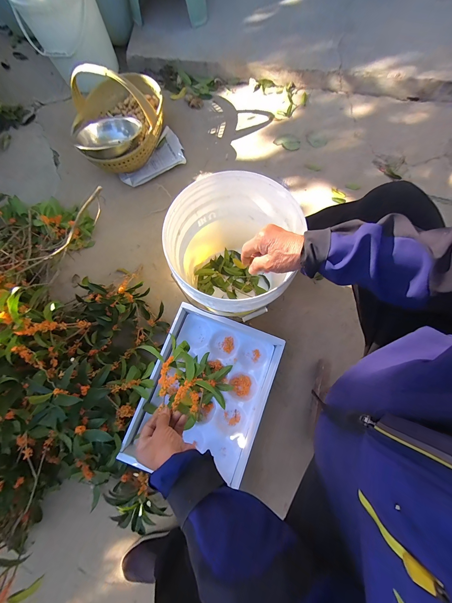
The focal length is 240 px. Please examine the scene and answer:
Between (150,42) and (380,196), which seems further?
(150,42)

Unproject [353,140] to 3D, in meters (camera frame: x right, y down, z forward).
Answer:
(0.565, -0.711, 1.062)

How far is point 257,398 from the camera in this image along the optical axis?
0.74 meters

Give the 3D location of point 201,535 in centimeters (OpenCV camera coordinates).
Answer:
(-2.8, 27.3, 28.1)

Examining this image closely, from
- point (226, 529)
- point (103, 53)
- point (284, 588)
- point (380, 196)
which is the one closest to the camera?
point (284, 588)

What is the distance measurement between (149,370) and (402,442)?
2.153 ft

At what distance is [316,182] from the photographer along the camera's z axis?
1001 millimetres

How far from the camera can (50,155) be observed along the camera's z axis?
1109mm

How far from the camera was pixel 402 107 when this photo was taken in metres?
1.16

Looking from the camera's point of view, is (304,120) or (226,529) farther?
(304,120)

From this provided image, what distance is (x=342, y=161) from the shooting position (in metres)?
1.03

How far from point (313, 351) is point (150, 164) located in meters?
1.01

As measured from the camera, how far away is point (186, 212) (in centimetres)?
58.9

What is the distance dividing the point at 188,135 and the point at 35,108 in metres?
0.84

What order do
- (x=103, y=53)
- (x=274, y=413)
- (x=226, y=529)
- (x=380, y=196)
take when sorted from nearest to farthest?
(x=226, y=529), (x=380, y=196), (x=274, y=413), (x=103, y=53)

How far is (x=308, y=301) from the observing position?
2.754ft

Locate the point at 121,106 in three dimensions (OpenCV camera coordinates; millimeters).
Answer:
(-469, -874, 1074)

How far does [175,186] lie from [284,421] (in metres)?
0.98

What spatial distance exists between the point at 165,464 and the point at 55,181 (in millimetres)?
1257

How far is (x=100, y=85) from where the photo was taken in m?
1.05

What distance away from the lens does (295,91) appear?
46.85 inches

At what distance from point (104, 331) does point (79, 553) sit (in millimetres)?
631

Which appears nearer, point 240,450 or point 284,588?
point 284,588
